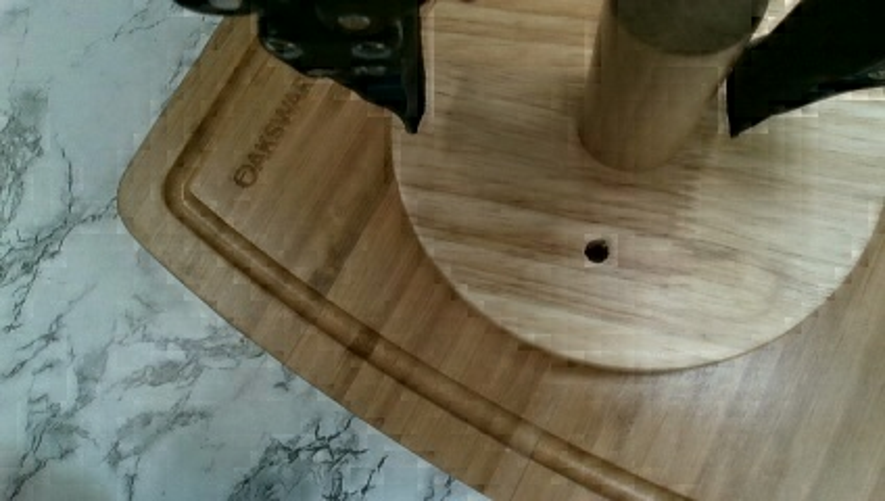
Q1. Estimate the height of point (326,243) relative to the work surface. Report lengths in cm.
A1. 2.0 cm.

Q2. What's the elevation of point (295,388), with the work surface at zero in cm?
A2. 0.0 cm.

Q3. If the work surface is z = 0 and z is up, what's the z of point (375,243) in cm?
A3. 2.0 cm.

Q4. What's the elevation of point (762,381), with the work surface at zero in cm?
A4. 1.8 cm.

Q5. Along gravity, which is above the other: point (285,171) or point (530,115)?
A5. Point (530,115).

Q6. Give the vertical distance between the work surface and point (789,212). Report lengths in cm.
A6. 4.2 cm.

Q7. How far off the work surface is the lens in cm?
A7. 22.2 cm.

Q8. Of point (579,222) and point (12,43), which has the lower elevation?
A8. Point (12,43).

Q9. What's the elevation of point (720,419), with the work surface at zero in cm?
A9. 1.9 cm.

